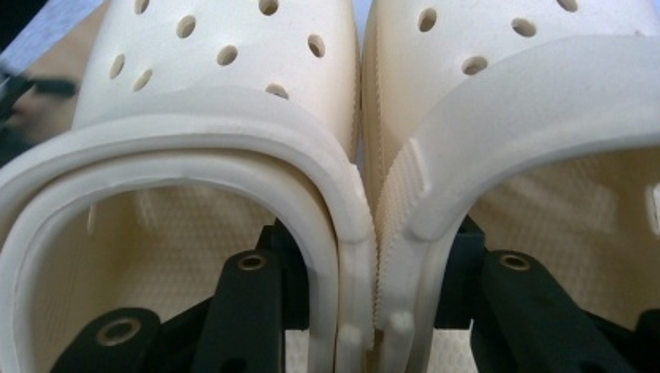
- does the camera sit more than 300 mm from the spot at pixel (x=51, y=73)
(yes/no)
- Yes
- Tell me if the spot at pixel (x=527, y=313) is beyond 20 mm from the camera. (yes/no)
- Yes
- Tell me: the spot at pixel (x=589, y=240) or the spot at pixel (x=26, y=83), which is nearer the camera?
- The spot at pixel (x=589, y=240)
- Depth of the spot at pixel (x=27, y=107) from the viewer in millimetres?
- Approximately 412 mm
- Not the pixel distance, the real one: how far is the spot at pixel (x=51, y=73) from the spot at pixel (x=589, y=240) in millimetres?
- Approximately 577 mm
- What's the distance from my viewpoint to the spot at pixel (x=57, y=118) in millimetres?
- Approximately 424 mm
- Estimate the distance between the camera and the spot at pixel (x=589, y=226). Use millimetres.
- Approximately 156 mm
